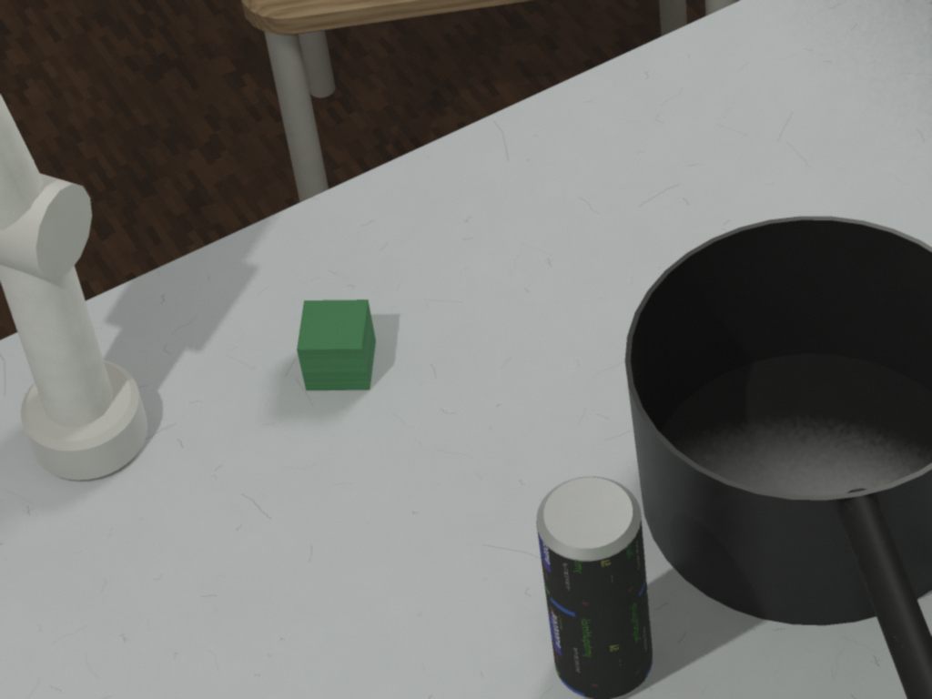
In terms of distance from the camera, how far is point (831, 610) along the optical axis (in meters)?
1.44

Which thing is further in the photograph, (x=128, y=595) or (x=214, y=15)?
(x=214, y=15)

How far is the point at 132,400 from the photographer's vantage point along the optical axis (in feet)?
5.13

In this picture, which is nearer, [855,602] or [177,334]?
[855,602]

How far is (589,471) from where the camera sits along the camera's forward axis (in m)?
1.54

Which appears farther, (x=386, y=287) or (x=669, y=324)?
(x=386, y=287)

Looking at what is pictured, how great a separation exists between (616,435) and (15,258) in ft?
1.19

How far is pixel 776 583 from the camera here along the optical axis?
1.43m

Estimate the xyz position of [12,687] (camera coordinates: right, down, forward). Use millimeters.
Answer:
(-250, 186, 1481)

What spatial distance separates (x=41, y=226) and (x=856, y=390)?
47.9 cm

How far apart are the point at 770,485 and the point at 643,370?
10.2cm

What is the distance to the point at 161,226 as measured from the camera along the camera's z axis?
2759 millimetres

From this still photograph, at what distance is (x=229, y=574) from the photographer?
1517 mm

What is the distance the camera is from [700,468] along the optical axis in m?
1.39

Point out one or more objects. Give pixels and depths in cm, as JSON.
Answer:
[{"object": "cube", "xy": [337, 345], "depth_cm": 157.0}]

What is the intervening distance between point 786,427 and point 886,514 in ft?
0.55

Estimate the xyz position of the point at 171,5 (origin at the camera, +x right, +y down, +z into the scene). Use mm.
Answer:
(-327, -383, 2984)

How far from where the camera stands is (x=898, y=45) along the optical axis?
174.5 centimetres
